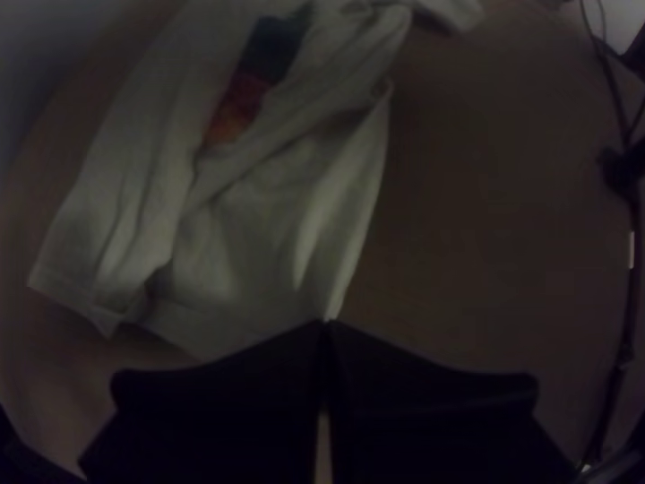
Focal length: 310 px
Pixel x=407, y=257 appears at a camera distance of 19 centimetres.
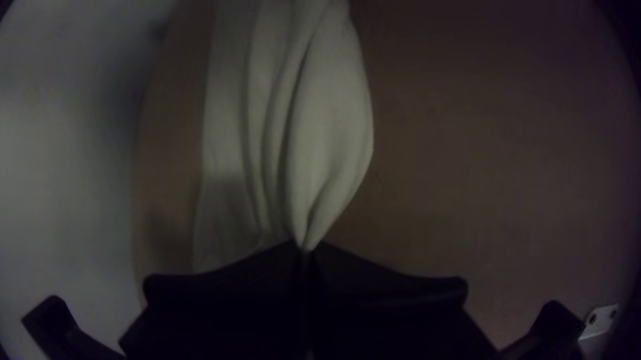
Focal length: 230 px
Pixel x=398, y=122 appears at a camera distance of 12 centimetres.
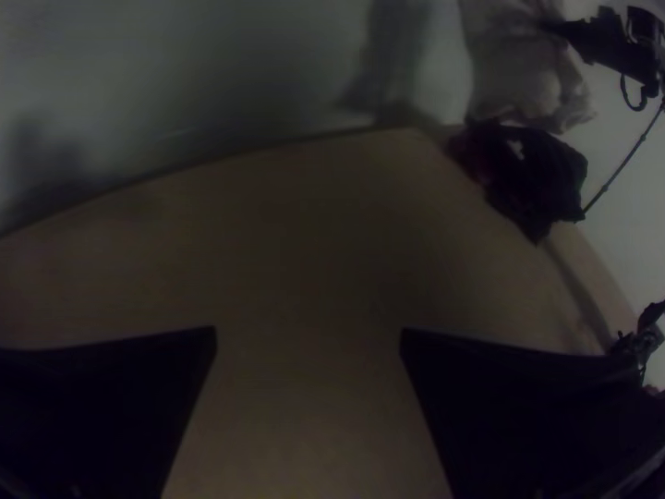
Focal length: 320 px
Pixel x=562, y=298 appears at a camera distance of 47 centimetres.
